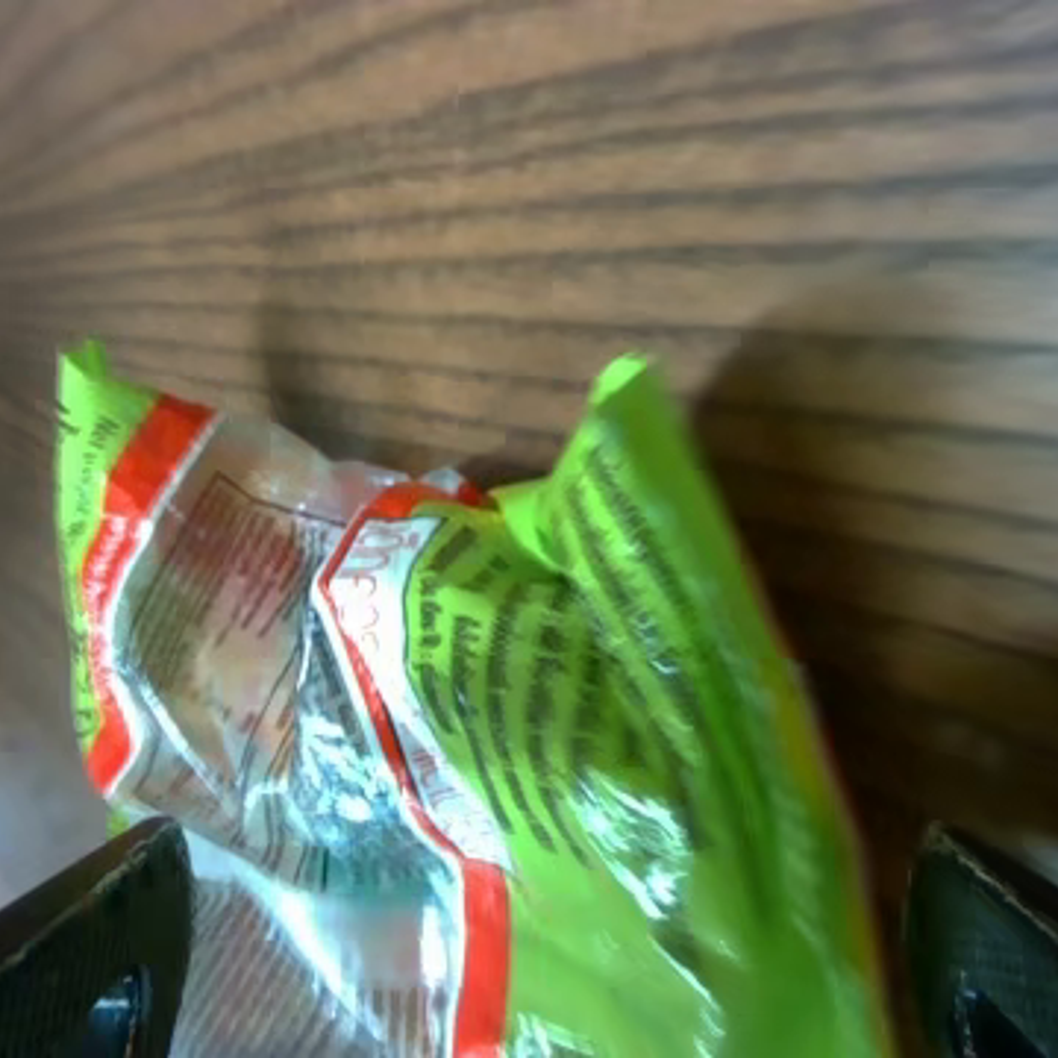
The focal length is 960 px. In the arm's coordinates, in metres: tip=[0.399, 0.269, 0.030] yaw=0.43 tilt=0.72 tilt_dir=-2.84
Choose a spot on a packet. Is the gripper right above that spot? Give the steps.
Packet: at (445, 692)
Going straight down, the gripper lands at: (589, 838)
Offset right in the image: about -0.019 m
Offset up in the image: about 0.012 m
Image right, in the arm's axes = (cos(yaw), sin(yaw)) = (cos(0.43), sin(0.43)) = (0.909, 0.417)
Image up, in the arm's axes = (-sin(yaw), cos(yaw)) = (-0.417, 0.909)
Move = offset right * image right + offset up * image up = -0.019 * (0.909, 0.417) + 0.012 * (-0.417, 0.909) = (-0.022, 0.003) m
Target = tip + move = (0.399, 0.269) + (-0.022, 0.003) = (0.377, 0.272) m
Distance to move = sqrt((-0.022)^2 + 0.003^2) = 0.022 m
Lined up (within 0.02 m)? 0.022 >= 0.02, so no
